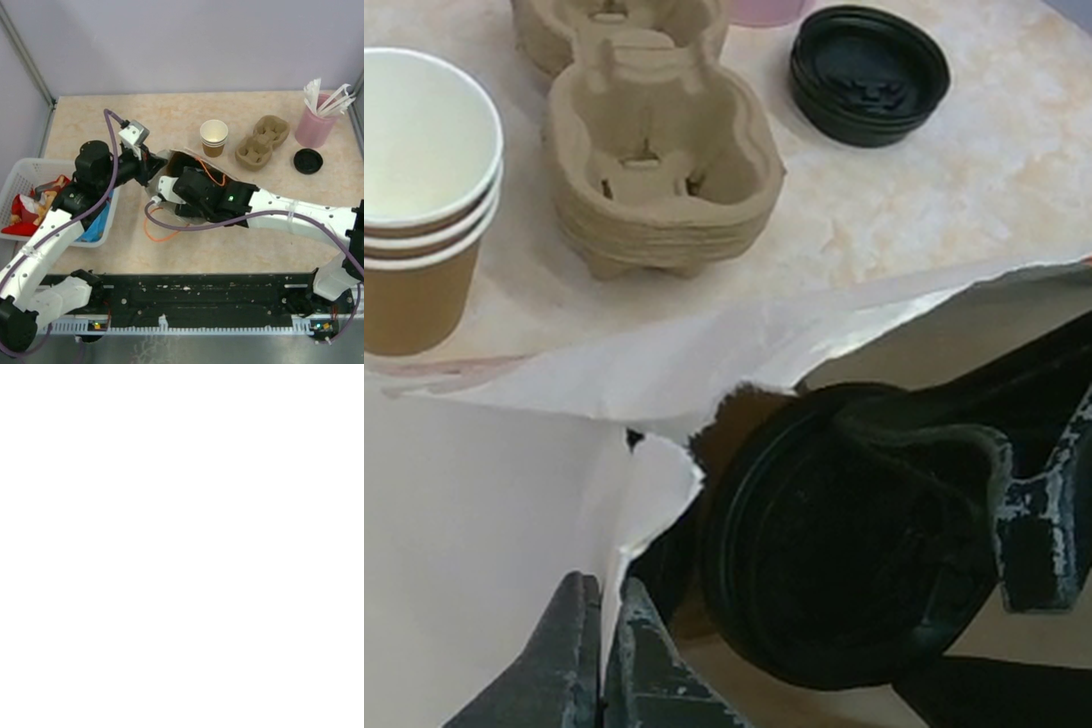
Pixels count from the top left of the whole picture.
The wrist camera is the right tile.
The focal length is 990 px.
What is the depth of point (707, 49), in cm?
49.0
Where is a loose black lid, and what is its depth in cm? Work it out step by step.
Pixel: (869, 73)
Endpoints: (789, 52), (938, 102)
Span in pixels = √((938 − 789)² + (102 − 52)²) = 157 px
Actual span ≈ 9.3 cm
Distance = focal length × actual span ÷ span in pixels = 990 × 9.3 ÷ 157 = 58.6 cm
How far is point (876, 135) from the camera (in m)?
0.57
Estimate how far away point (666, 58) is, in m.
0.48
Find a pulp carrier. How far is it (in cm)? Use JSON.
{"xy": [638, 104], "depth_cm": 48.2}
